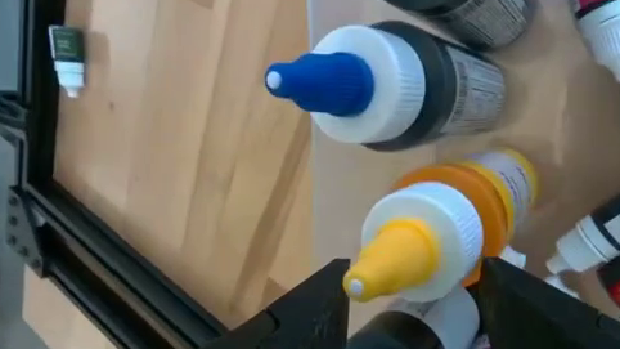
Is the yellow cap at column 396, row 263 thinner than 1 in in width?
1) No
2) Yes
2)

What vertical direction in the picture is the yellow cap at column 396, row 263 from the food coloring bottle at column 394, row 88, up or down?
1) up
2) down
2)

